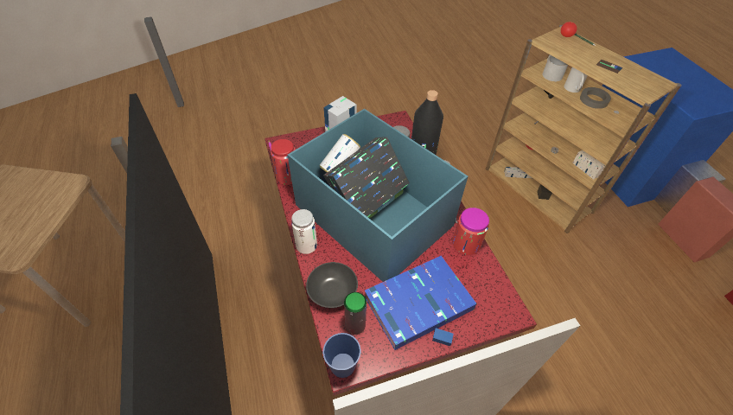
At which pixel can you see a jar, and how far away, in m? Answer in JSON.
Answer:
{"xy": [282, 161], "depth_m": 1.329}

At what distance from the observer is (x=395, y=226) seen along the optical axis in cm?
131.7

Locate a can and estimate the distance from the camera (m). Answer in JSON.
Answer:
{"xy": [340, 152], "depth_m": 1.240}

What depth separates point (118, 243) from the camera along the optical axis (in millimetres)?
2015

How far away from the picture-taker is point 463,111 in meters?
2.689

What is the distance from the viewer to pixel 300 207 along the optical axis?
1.346m

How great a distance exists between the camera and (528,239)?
2.075 meters

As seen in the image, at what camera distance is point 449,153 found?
244.7 centimetres

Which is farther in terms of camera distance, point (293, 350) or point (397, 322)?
point (293, 350)

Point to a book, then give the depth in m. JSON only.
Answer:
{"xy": [418, 302], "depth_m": 1.121}

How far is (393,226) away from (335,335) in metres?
0.426

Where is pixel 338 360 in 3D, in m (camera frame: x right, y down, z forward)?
(-0.069, 0.373, 1.051)

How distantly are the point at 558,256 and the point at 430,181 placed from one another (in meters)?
1.064

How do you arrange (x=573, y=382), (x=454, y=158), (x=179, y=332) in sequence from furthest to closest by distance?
(x=454, y=158) > (x=573, y=382) > (x=179, y=332)

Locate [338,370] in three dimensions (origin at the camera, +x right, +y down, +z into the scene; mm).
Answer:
(-63, 363, 956)

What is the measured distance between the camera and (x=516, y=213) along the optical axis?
85.68 inches

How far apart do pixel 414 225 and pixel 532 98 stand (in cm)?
128.5

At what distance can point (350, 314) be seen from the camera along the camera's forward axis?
1009 millimetres

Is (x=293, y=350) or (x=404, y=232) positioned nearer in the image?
(x=404, y=232)

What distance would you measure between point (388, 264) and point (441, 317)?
7.42 inches
